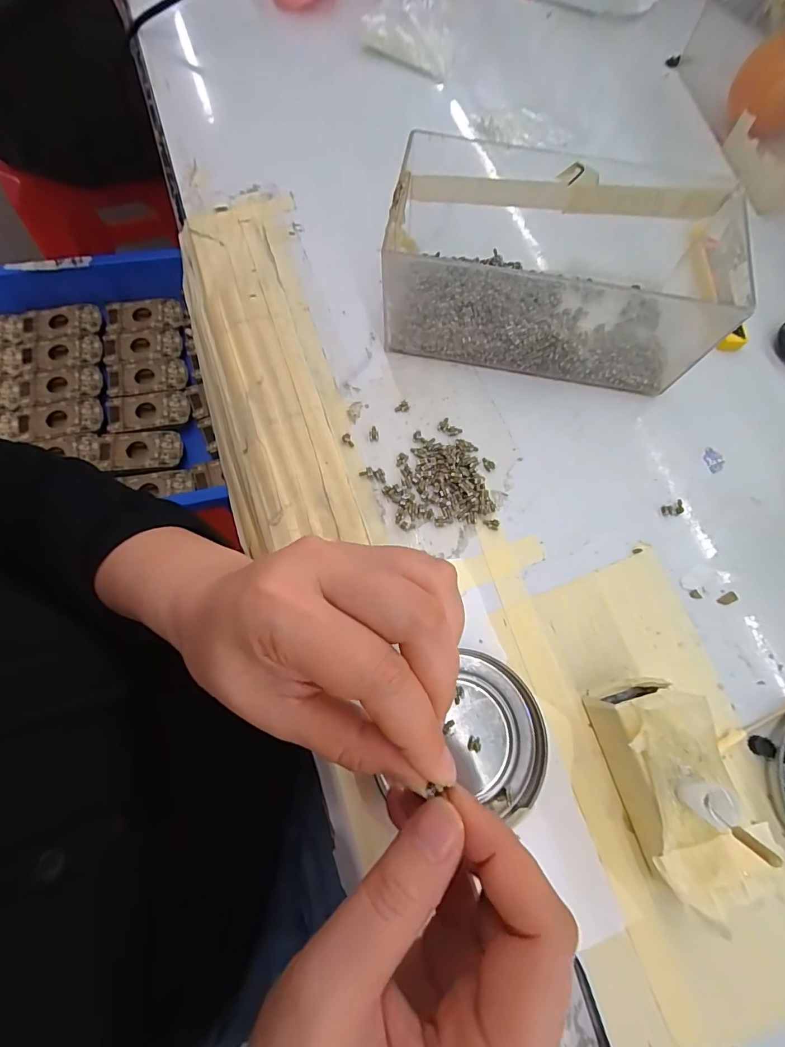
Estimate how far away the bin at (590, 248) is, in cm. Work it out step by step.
Edge pixels: (382, 239), (756, 297)
True span ≈ 22.3 cm
Span in the image = sqrt((756 - 382)^2 + (297 - 239)^2) = 378 px
Focal length ≈ 440 px
Distance from the camera = focal length * true span / span in the image = 440 * 22.3 / 378 = 26.0 cm
